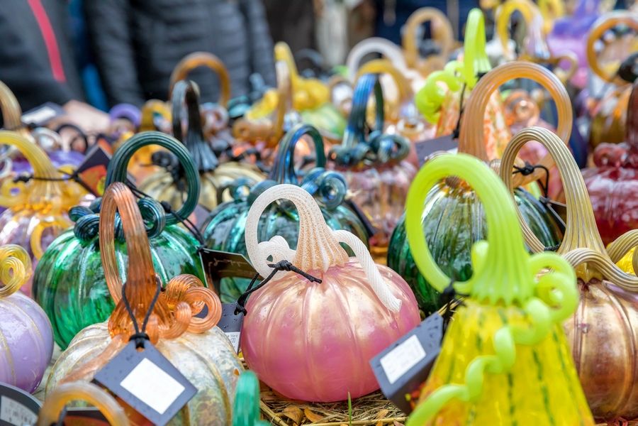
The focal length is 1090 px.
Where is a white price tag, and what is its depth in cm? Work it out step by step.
Pixel: (152, 385)
Edges: (129, 373), (176, 399)
Apparent size = sqrt((176 - 129)^2 + (399 - 373)^2) = 54 px
Physical size: about 3.4 cm
Depth = focal length * physical size / apparent size = 1090 * 3.4 / 54 = 68.6 cm
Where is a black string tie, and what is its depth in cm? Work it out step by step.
Pixel: (269, 278)
Edges: (237, 300), (298, 268)
Apparent size = sqrt((298 - 237)^2 + (300 - 268)^2) = 69 px
Physical size: about 5.1 cm
Depth = focal length * physical size / apparent size = 1090 * 5.1 / 69 = 80.6 cm
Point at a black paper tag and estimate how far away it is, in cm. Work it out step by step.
Pixel: (409, 362)
Edges: (387, 397), (438, 314)
Apparent size = sqrt((438 - 387)^2 + (397 - 314)^2) = 97 px
Physical size: about 6.2 cm
Depth = focal length * physical size / apparent size = 1090 * 6.2 / 97 = 69.7 cm
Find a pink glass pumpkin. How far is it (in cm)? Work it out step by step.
Pixel: (320, 312)
Edges: (288, 184), (342, 400)
Apparent size = sqrt((342 - 288)^2 + (400 - 184)^2) = 223 px
Physical size: about 16.0 cm
Depth = focal length * physical size / apparent size = 1090 * 16.0 / 223 = 78.2 cm
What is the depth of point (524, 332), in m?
0.644
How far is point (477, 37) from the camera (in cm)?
95.8
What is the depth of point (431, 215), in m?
0.876
